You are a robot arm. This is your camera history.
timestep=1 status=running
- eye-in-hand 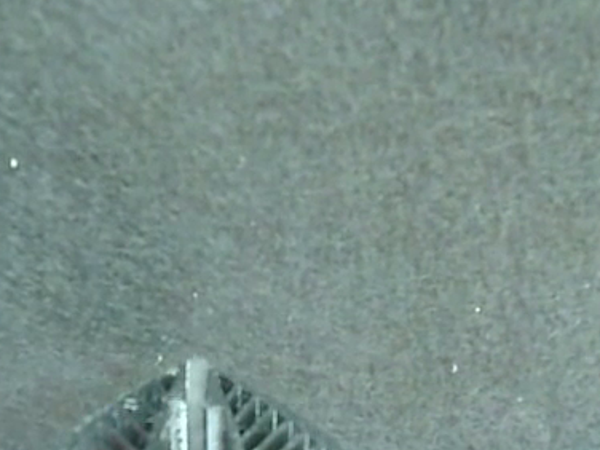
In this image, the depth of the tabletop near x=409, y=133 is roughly 152mm.
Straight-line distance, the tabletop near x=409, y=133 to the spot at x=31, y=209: 78mm.
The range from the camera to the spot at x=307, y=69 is 146mm.
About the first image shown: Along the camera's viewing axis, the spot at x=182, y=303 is 151mm out.
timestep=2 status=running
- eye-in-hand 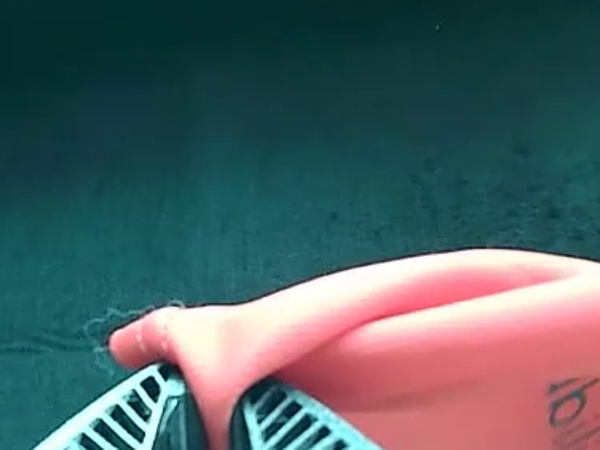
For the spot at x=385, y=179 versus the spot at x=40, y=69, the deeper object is the spot at x=40, y=69.
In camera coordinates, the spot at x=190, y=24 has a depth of 537mm.
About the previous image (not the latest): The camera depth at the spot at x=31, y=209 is 143mm.
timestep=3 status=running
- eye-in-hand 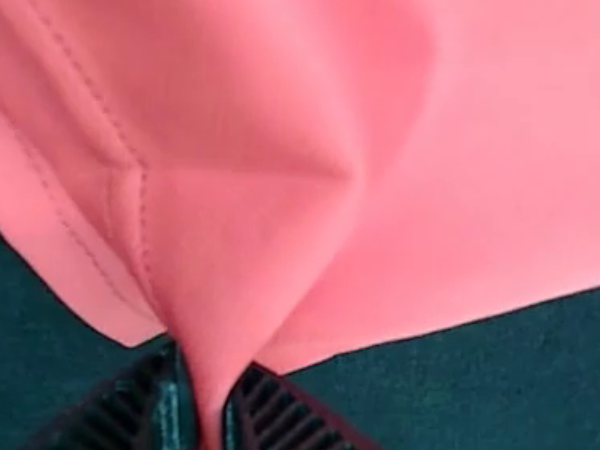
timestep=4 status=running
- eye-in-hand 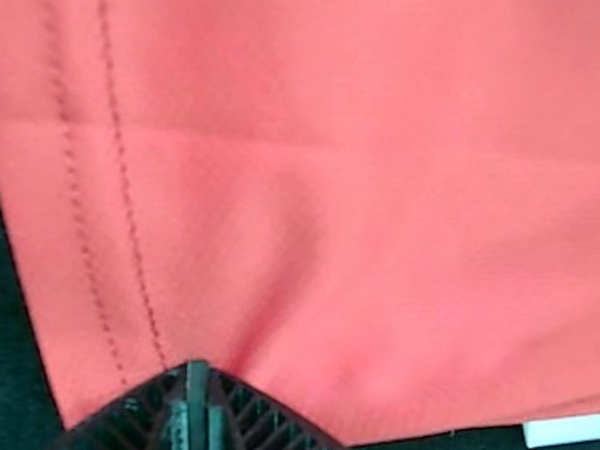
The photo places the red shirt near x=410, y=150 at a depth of 128mm.
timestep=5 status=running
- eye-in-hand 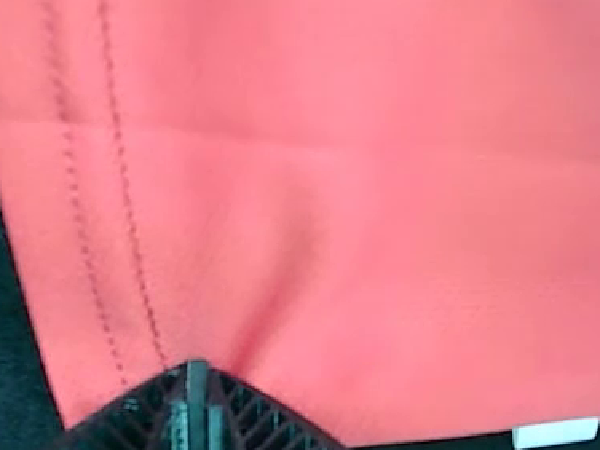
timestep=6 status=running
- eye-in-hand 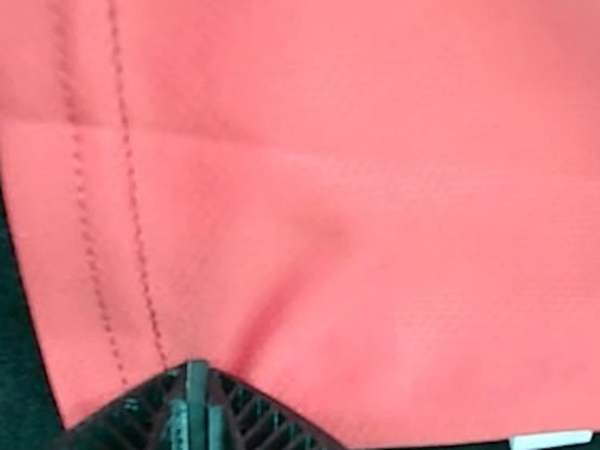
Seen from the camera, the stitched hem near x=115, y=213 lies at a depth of 111mm.
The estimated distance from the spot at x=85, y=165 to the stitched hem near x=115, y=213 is 8mm.
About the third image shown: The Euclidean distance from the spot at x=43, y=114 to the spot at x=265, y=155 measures 39mm.
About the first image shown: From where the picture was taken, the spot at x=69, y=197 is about 144mm away.
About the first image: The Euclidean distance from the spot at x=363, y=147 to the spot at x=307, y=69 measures 19mm.
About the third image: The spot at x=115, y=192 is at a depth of 128mm.
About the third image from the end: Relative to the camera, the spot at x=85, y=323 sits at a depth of 120mm.
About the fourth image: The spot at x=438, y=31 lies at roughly 124mm from the camera.
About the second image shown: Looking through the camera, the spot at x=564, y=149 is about 443mm away.
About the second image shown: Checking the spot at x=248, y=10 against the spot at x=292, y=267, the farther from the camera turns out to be the spot at x=248, y=10.
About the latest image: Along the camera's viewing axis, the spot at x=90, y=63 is 106mm out.
